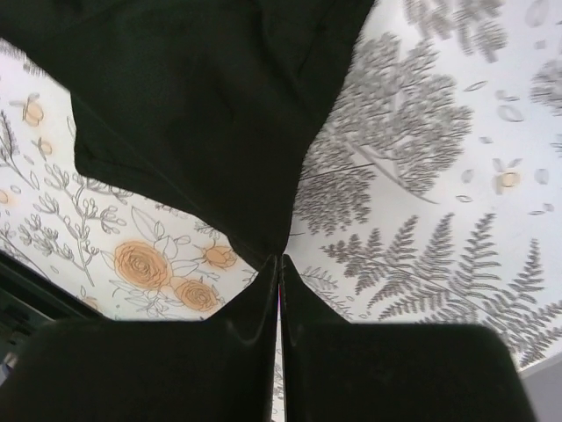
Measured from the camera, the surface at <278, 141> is 7 in away.
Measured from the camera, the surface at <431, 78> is 6 in away.
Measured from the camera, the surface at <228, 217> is 7 in away.
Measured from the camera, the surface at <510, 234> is 7 in away.
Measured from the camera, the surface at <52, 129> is 7 in away.
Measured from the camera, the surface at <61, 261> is 9 in away.
